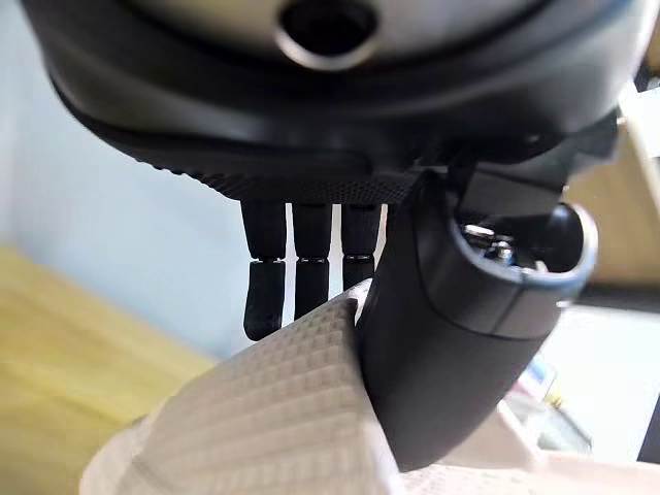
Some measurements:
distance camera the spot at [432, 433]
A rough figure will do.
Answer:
Its depth is about 69 mm.
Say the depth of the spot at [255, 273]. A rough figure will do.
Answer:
Around 152 mm.
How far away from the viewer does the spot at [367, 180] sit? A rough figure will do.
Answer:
About 69 mm.
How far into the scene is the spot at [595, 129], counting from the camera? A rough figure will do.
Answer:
Its depth is about 51 mm.
